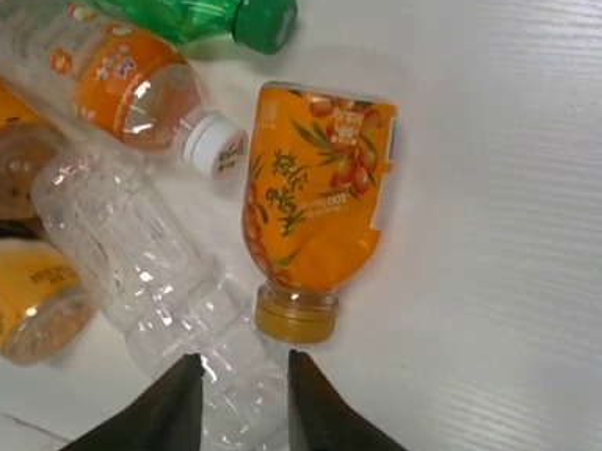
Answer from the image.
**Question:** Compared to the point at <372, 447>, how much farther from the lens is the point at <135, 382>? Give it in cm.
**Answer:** 28.4 centimeters

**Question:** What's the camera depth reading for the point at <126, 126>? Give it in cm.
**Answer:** 29.4 centimeters

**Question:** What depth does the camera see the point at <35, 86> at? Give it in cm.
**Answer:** 31.5 centimeters

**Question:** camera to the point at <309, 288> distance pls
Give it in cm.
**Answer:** 28.2 centimeters

